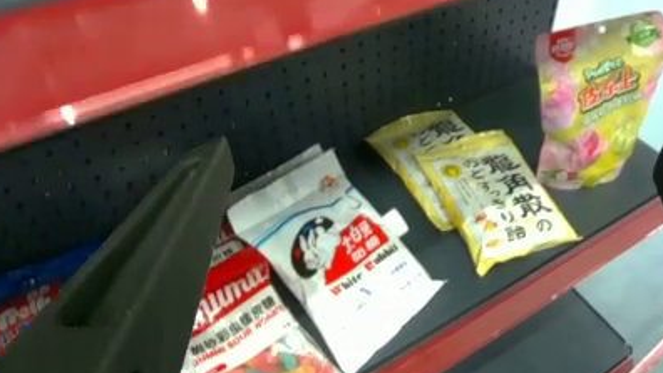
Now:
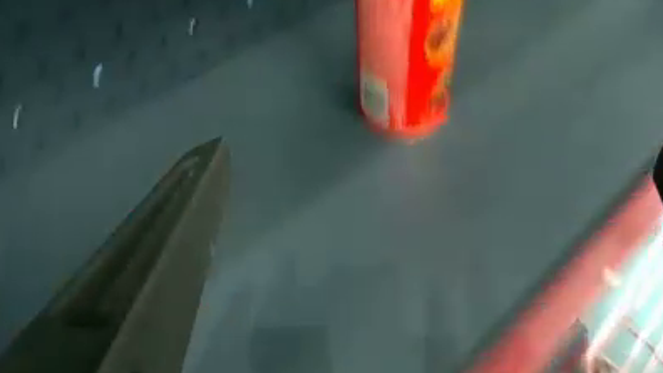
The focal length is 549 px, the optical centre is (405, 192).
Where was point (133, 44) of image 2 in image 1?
out of view
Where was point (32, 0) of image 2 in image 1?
out of view
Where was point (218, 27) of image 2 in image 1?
out of view
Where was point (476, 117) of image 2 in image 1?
out of view
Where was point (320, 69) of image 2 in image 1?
out of view
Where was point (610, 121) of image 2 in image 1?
out of view
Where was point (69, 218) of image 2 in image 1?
out of view
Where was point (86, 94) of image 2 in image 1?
out of view
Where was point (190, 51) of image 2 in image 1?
out of view
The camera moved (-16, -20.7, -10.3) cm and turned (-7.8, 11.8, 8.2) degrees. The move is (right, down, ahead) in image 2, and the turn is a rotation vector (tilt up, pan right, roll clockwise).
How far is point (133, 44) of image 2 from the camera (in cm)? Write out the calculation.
Match in image 1: out of view, so can't triangulate
Estimated depth ≈ 36.3 cm
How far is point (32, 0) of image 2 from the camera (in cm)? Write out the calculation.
Match in image 1: out of view, so can't triangulate
Estimated depth ≈ 30.8 cm
